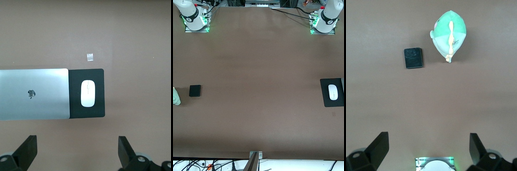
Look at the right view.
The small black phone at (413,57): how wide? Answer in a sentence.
I'd estimate 7.5 cm.

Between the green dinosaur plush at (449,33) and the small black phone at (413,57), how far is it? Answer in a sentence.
I get 23.6 cm.

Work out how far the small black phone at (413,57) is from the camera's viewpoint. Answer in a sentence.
It's about 58.8 cm away.

